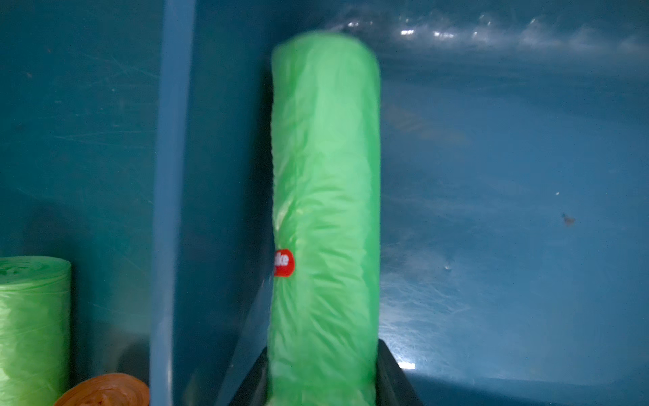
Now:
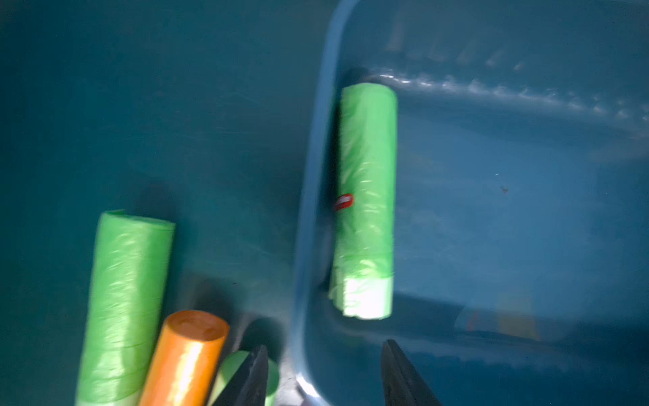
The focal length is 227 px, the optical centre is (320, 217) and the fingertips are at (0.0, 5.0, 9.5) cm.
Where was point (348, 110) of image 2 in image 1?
[284, 87]
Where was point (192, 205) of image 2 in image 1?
[94, 237]
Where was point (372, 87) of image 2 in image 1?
[327, 42]
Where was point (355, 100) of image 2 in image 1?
[296, 69]
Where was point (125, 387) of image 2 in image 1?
out of view
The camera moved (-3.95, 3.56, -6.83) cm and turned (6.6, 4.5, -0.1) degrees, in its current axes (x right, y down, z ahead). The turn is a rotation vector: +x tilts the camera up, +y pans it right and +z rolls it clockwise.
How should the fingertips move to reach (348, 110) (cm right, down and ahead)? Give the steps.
Match in image 1: (284, 87)
Lens distortion: small
Without the rotation = (284, 87) rotated by (-6.6, -4.5, 0.1) degrees = (268, 118)
Disparity in x = 268 - 348 = -80 px
Pixels from centre = 268 - 320 = -52 px
Depth = (focal length * move right - pixels from centre * move ahead) / disparity = (227 * (-3.95) - (-52) * (-6.83)) / (-80) = (-896.65 - 355.16) / (-80) = -1251.81 / (-80) = 15.6 cm
Right of the camera: about 2.0 cm
Down from the camera: about -6.9 cm
From the fingertips = (right, down, depth) - fingertips = (2.0, -6.9, 15.6) - (0.0, 5.0, 9.5) = (2.0, -11.9, 6.1) cm
If I closed now, would that point be between the fingertips? no
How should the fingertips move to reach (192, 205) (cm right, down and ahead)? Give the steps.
Match in image 1: (94, 237)
Lens distortion: small
Without the rotation = (94, 237) rotated by (-6.6, -4.5, 0.1) degrees = (51, 266)
Disparity in x = 51 - 192 = -141 px
Pixels from centre = 51 - 320 = -269 px
Depth = (focal length * move right - pixels from centre * move ahead) / disparity = (227 * (-3.95) - (-269) * (-6.83)) / (-141) = (-896.65 - 1837.27) / (-141) = -2733.92 / (-141) = 19.4 cm
Right of the camera = (x - centre x) * depth / focal length = (192 - 320) * 19.4 / 227 = -10.9 cm
Down from the camera = (y - centre y) * depth / focal length = (205 - 217) * 19.4 / 227 = -1.0 cm
From the fingertips = (right, down, depth) - fingertips = (-10.9, -1.0, 19.4) - (0.0, 5.0, 9.5) = (-10.9, -6.0, 9.9) cm
If I closed now, would that point be between the fingertips? no
